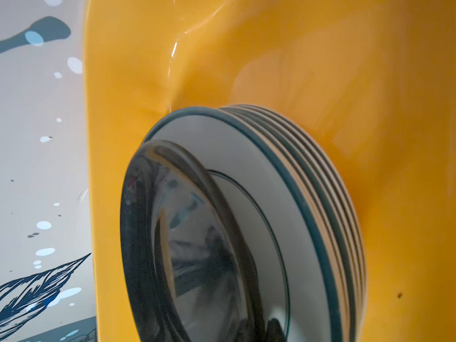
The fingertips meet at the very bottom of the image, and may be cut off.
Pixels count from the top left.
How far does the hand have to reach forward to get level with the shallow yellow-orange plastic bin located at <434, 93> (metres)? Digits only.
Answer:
0.046
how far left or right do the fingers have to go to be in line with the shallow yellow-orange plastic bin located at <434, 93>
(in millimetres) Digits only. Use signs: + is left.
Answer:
-78
